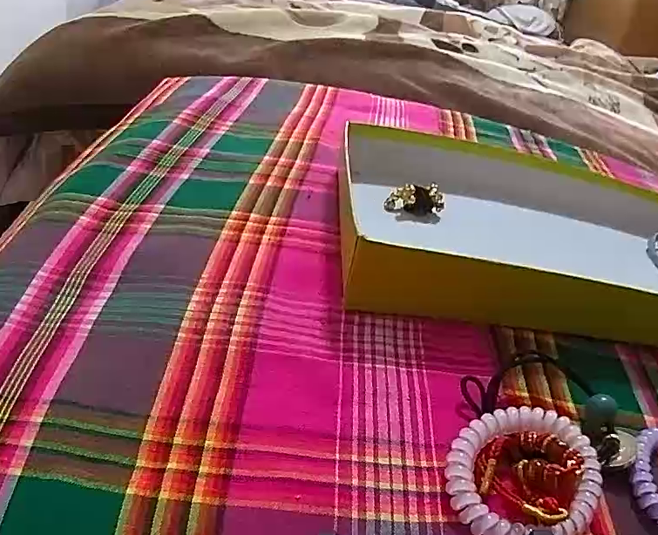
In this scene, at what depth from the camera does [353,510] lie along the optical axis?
146 millimetres

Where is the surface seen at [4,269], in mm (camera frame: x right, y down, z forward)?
(-153, -9, 220)

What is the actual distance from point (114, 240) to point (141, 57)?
62.0cm

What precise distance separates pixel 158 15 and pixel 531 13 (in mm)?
2289

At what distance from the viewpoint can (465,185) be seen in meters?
0.35

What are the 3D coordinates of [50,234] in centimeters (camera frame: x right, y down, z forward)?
(-14.0, -2.4, 24.5)

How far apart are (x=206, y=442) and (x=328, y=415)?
0.140 ft

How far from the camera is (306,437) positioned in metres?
0.17

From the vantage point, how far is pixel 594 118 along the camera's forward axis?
932 mm

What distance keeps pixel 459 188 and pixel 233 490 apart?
10.13 inches

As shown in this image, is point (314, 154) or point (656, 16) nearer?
point (314, 154)

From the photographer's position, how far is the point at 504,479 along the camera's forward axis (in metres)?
0.15

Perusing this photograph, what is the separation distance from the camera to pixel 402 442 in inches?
6.72

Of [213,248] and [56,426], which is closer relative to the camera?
[56,426]

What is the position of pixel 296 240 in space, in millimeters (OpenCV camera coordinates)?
(-16, -13, 265)

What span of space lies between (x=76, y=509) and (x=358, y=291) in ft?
0.44

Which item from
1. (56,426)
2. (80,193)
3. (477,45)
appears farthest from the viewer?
(477,45)

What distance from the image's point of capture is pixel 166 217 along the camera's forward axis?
271 millimetres

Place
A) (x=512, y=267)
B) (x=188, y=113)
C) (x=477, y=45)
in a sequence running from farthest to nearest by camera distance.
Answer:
(x=477, y=45), (x=188, y=113), (x=512, y=267)

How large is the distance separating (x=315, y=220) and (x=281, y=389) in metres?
0.12

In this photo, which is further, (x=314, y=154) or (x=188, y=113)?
(x=188, y=113)

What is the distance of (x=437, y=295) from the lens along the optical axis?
0.22m

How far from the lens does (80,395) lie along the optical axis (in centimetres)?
16.9
